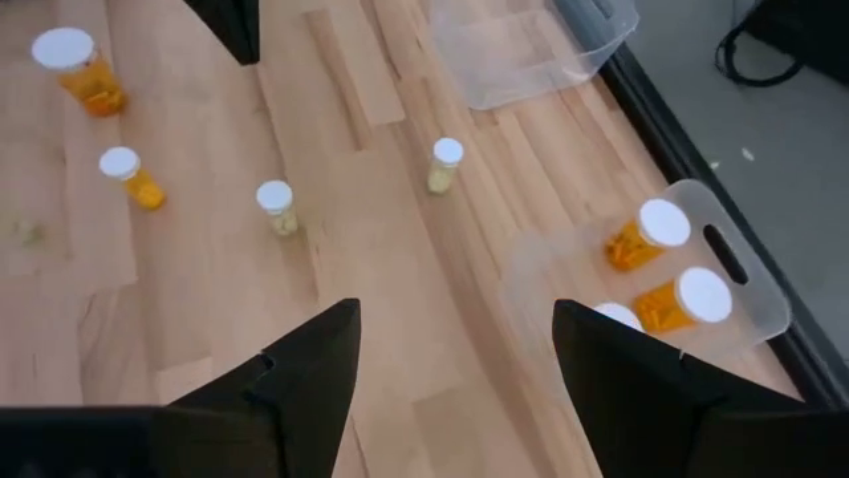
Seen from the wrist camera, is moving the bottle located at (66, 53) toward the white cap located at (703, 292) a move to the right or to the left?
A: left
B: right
B: right
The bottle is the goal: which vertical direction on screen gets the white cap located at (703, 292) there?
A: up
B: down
A: up
